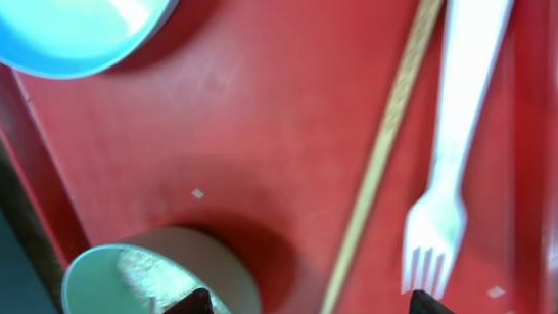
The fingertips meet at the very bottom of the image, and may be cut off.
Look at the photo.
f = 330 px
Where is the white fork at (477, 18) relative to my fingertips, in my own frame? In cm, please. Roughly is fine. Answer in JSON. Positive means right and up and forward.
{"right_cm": 7, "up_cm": 8, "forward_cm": 7}

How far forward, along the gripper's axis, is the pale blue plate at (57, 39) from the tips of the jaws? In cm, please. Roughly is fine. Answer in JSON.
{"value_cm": 13}

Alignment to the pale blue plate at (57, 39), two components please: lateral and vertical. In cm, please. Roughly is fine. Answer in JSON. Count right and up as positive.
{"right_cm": -14, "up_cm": 7}

